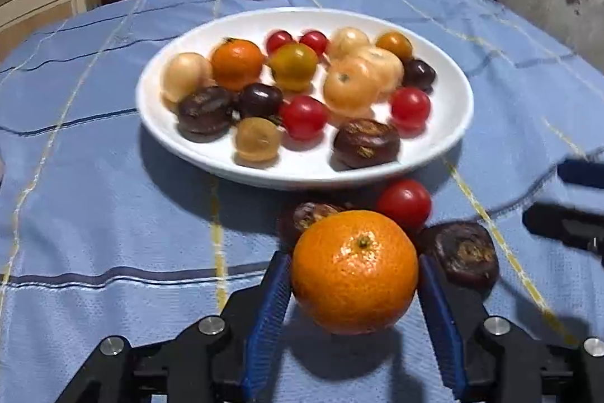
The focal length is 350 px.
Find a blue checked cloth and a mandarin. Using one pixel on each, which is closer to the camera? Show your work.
Blue checked cloth: pixel (101, 235), depth ≈ 15.8 cm
Mandarin: pixel (356, 267), depth ≈ 10.6 cm
Depths: 10.6 < 15.8
Closer to the camera: mandarin
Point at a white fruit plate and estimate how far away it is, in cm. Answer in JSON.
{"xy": [449, 90], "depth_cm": 26.6}
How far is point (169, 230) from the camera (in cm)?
17.1
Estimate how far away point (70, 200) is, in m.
0.171
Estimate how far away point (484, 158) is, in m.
0.244
